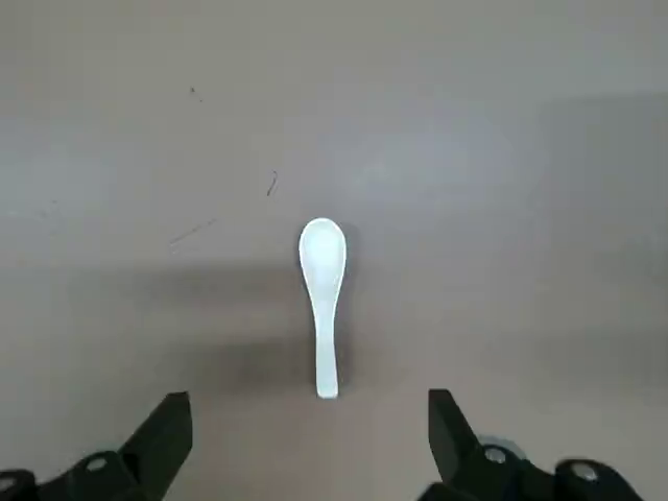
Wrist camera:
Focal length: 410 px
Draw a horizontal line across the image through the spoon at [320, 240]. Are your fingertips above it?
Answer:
no
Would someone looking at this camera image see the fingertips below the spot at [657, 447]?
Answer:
no
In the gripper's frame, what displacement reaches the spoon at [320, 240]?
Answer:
left by 0.1in, up by 1.8in, forward by 6.3in
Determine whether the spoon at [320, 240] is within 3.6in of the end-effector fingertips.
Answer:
no
